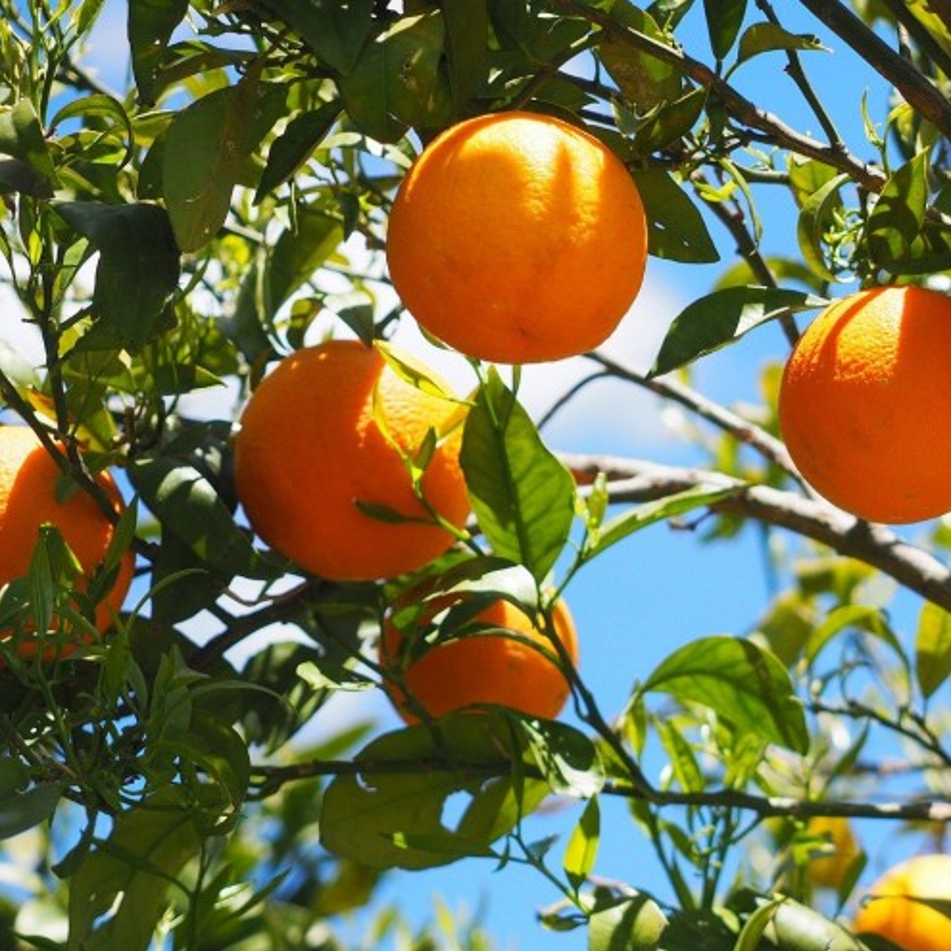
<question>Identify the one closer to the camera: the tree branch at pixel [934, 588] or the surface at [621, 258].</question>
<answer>the surface at [621, 258]</answer>
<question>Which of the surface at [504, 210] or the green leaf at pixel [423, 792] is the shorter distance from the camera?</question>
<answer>the surface at [504, 210]</answer>
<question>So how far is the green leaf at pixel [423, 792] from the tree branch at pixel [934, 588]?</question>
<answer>around 20.6 cm</answer>
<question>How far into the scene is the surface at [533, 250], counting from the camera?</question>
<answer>around 79.6 cm</answer>
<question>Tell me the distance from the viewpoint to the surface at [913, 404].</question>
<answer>around 83.8 cm</answer>
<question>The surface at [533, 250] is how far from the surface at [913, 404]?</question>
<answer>around 12.4 cm</answer>
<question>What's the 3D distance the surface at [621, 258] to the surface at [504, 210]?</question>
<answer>around 4.3 cm</answer>
